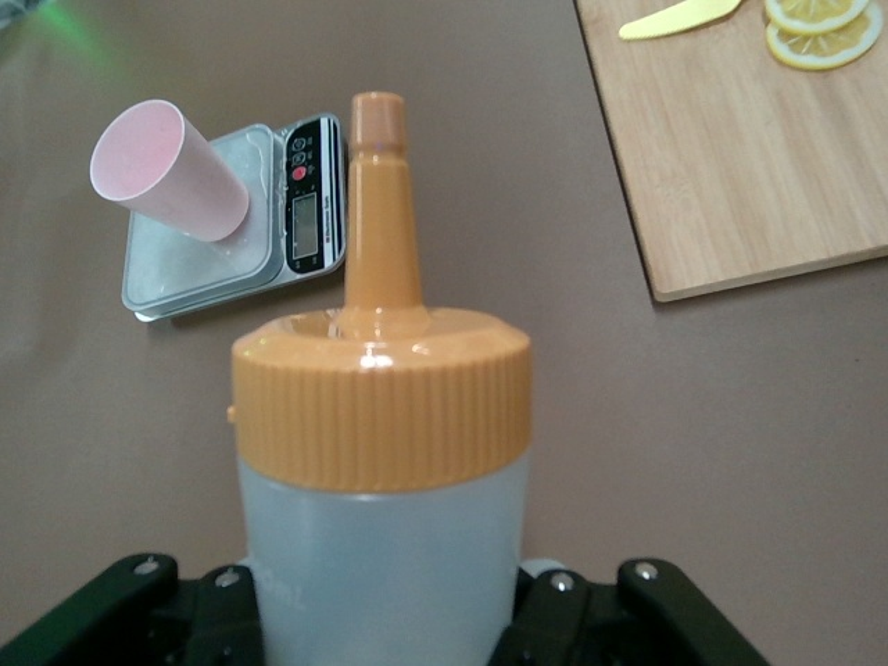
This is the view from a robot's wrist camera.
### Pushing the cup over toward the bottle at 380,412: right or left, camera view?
right

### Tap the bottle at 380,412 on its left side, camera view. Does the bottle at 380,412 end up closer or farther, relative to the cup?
farther

